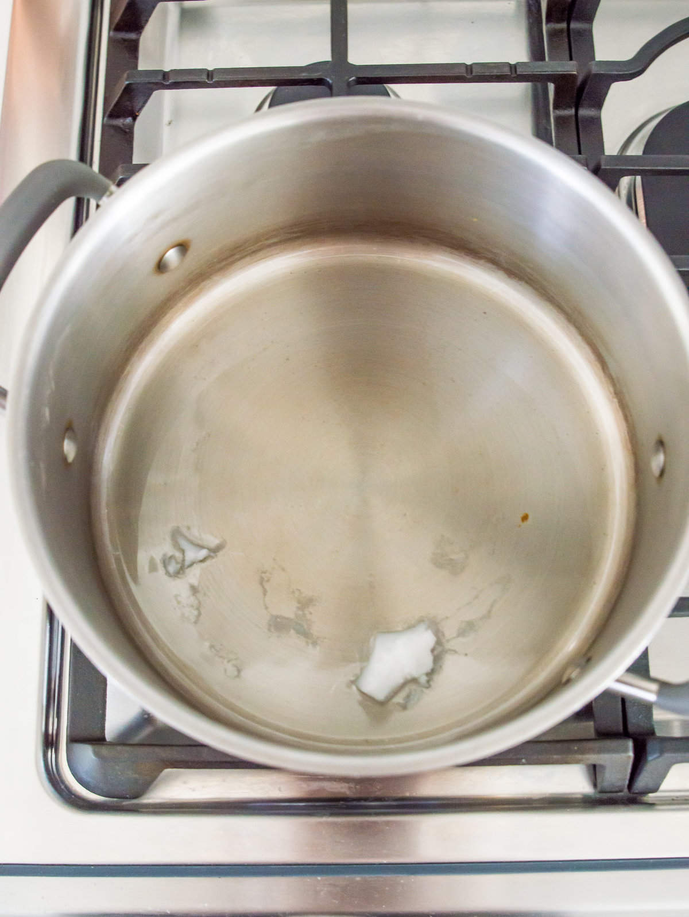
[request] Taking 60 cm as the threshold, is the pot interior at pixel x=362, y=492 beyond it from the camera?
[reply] no
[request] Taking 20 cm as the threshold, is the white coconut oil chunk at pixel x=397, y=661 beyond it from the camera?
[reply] yes
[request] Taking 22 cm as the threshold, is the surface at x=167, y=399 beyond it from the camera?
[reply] yes
